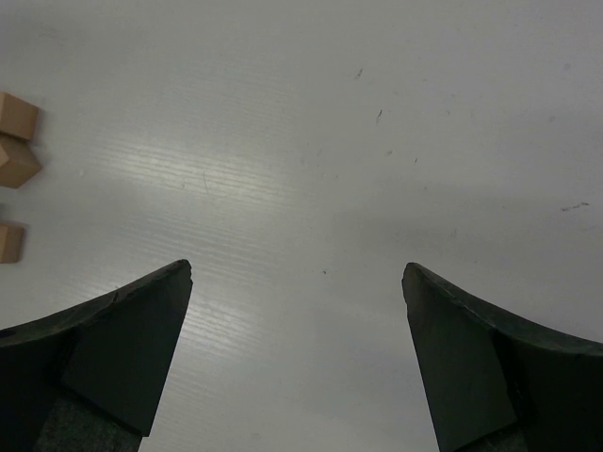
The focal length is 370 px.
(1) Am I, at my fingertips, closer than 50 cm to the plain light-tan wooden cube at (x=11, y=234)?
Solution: yep
